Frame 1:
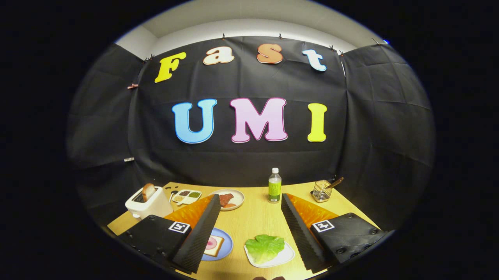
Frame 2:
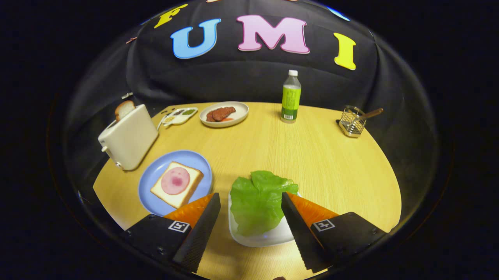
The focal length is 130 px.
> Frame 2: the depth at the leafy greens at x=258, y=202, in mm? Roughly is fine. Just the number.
199
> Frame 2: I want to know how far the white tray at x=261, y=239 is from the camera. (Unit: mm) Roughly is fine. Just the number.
154
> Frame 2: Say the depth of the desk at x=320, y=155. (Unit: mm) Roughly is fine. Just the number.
312
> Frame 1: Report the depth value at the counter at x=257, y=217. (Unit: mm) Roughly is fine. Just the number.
466
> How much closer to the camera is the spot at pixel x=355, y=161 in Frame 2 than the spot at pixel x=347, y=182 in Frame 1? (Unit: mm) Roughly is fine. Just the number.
481
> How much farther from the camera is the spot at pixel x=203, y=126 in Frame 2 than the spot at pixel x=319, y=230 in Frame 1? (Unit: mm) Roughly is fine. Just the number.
395
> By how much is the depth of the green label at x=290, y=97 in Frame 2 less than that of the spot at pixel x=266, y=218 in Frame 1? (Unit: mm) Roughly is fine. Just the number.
85
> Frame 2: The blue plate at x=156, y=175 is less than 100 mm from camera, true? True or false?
False
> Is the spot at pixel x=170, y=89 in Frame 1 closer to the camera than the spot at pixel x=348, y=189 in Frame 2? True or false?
False
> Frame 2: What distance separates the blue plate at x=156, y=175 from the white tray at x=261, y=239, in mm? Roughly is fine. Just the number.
288
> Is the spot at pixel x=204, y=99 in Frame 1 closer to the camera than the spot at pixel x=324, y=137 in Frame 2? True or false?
False
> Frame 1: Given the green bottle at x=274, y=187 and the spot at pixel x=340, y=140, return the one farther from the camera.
spot at pixel x=340, y=140
